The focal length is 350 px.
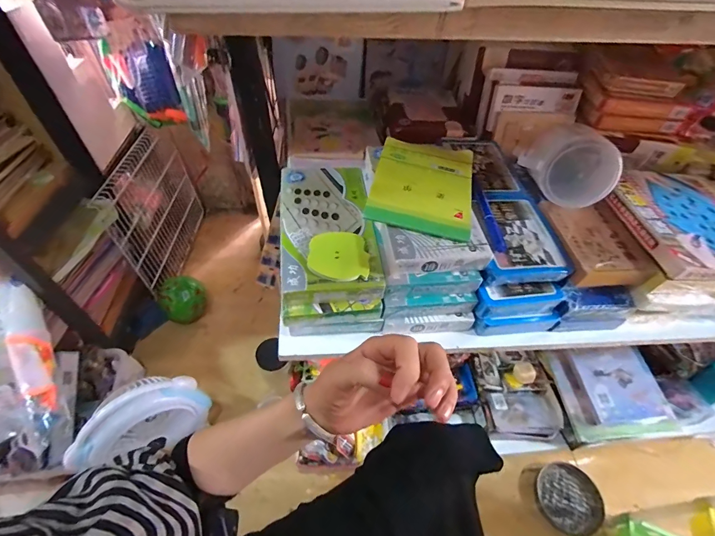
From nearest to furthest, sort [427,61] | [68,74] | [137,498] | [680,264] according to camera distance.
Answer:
1. [137,498]
2. [680,264]
3. [427,61]
4. [68,74]

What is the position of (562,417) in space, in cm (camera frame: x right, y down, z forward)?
(48.0, 35.1, 81.5)

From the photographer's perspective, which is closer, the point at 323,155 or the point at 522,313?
the point at 522,313

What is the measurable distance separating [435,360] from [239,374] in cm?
88.8

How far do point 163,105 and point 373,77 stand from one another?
667 mm

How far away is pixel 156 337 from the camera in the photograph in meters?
1.026

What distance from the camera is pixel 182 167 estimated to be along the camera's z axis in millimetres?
1245

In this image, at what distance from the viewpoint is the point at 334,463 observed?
2.447 ft

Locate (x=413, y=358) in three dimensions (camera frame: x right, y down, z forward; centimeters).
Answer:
(4.1, 6.6, 25.4)

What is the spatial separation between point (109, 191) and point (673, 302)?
114.8cm

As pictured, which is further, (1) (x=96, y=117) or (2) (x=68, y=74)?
(1) (x=96, y=117)

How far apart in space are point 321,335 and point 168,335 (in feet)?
2.636

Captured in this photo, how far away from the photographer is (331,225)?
1.441 ft

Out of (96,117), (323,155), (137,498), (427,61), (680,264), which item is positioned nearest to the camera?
(137,498)

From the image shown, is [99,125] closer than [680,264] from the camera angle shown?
No

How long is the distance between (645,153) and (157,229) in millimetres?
1224

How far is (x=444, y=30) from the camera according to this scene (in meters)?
0.180

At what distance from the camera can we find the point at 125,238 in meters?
0.950

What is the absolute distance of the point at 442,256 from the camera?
1.268 feet

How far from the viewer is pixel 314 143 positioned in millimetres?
562

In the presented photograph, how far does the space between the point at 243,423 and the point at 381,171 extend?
1.089ft

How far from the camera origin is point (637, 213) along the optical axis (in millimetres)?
445

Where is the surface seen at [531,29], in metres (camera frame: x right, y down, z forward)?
(0.094, -0.129, 0.189)
